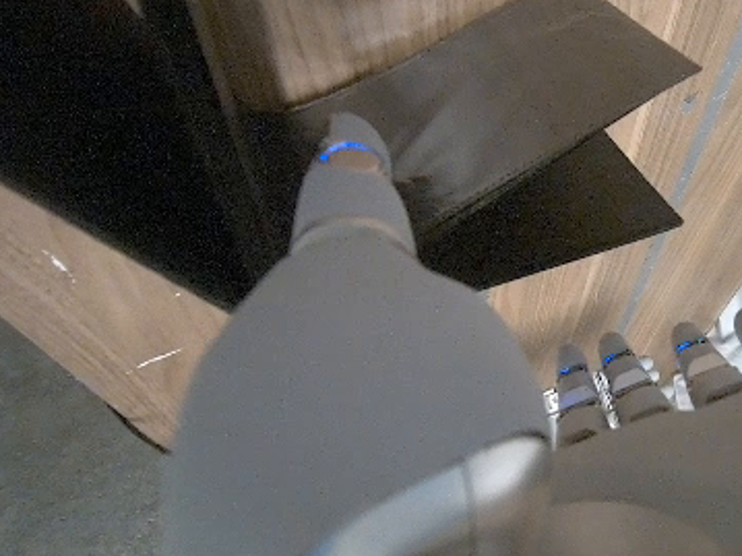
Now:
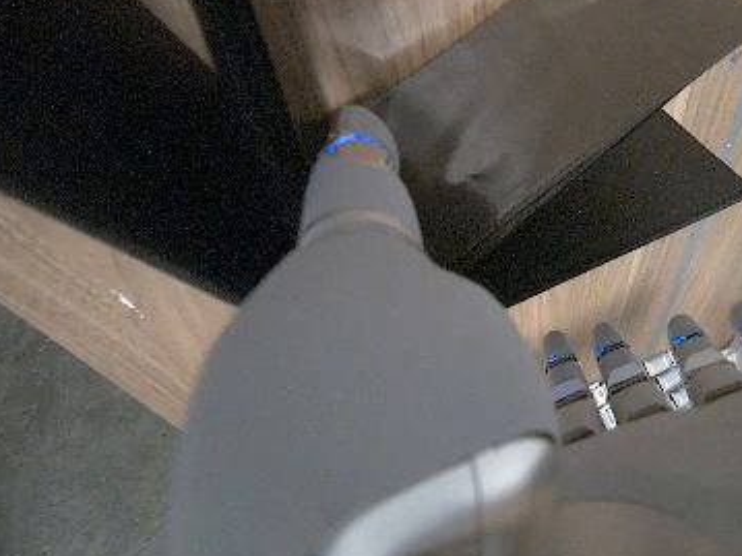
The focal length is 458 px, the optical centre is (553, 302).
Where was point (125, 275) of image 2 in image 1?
[60, 238]
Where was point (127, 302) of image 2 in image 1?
[59, 265]
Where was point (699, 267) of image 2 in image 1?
[653, 291]
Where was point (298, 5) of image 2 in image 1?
out of view
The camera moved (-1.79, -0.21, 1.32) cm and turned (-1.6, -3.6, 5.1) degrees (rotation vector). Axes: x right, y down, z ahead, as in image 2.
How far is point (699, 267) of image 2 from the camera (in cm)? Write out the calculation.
Match in image 1: (653, 291)
Lens distortion: small
Corrected for the turn = (653, 291) rotated by (1.6, 3.6, -5.1) degrees = (682, 268)
Shift in x = 682 - 699 = -17 px
Pixels from centre = 682 - 553 = 129 px
Depth = (focal length · move right - pixels from centre · move ahead) / shift = (458 · (-1.79) - 129 · 1.32) / (-17) = (-819.82 - 170.28) / (-17) = -990.1 / (-17) = 58.2 cm
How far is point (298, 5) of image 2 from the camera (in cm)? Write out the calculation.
Match in image 1: out of view, so can't triangulate
Depth ≈ 18.2 cm
